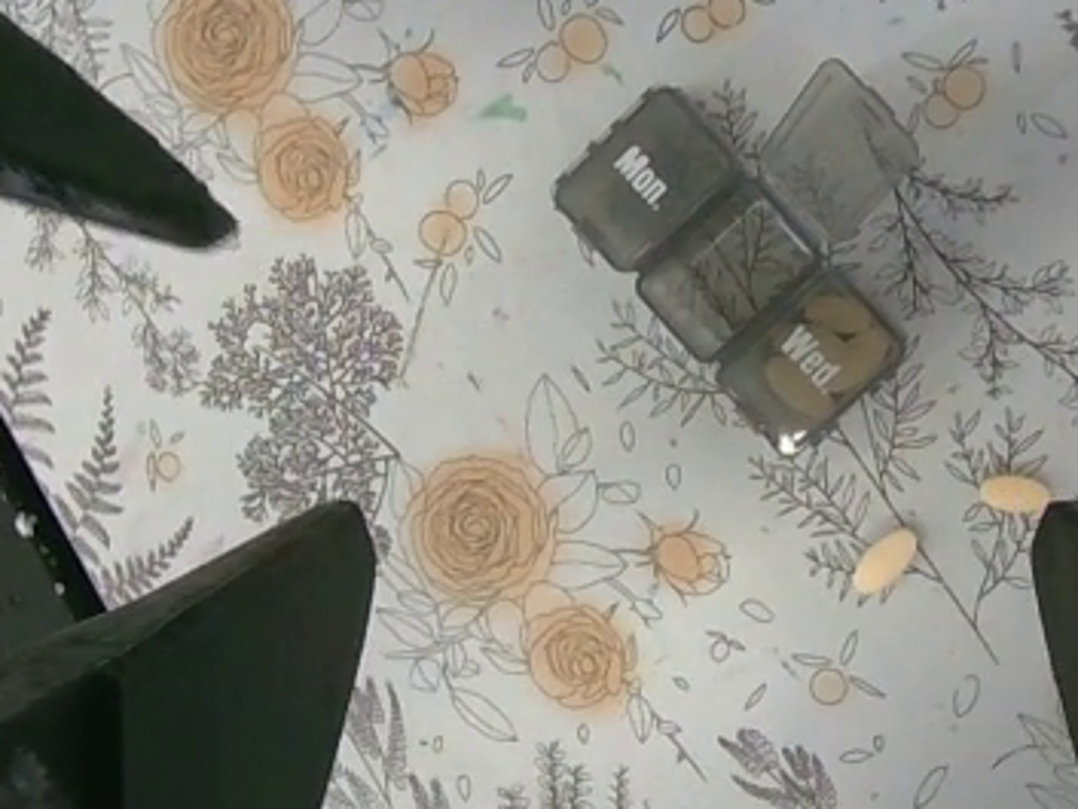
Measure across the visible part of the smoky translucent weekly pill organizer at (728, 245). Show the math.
Real size: about 8.3 cm
Opposite edges: (660, 90), (903, 356)
Apparent size = sqrt((903 - 660)^2 + (356 - 90)^2) = 360 px
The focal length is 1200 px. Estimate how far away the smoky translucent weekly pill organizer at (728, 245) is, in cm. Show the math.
Depth = focal length * real size / apparent size = 1200 * 8.3 / 360 = 27.7 cm
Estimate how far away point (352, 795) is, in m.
0.323
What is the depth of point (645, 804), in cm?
30.9
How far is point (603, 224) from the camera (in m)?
0.279
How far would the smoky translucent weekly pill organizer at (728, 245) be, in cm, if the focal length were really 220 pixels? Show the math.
Depth = focal length * real size / apparent size = 220 * 8.3 / 360 = 5.1 cm
